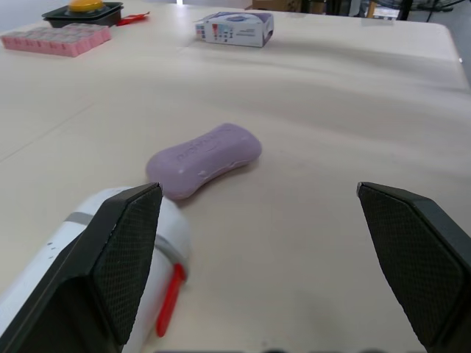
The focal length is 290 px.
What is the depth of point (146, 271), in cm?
8.2
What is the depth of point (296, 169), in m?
0.214
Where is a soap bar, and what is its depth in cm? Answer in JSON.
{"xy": [185, 165], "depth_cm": 19.3}
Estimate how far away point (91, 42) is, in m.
0.476
